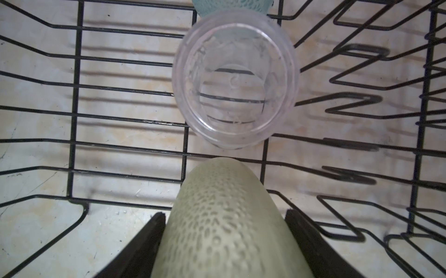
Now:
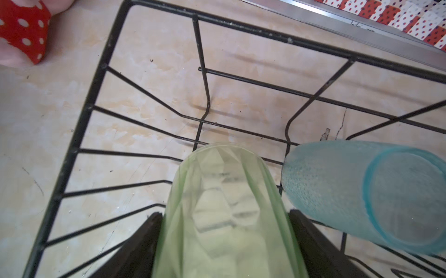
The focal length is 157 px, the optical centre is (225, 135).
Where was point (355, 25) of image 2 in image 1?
out of view
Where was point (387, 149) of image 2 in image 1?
moved
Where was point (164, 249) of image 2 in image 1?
moved
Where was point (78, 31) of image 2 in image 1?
out of view
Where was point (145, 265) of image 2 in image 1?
on the gripper
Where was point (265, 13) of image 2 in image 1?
out of view
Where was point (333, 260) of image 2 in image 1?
on the gripper
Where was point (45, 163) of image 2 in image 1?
out of view
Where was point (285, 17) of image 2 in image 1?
out of view
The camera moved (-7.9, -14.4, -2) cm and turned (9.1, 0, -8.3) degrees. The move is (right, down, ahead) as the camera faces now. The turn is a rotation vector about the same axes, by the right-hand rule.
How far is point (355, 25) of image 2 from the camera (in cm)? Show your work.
In image 1: out of view, so can't triangulate
Depth ≈ 26.1 cm
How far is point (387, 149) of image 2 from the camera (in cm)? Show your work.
In image 1: it moved, so can't triangulate
Depth ≈ 8.9 cm
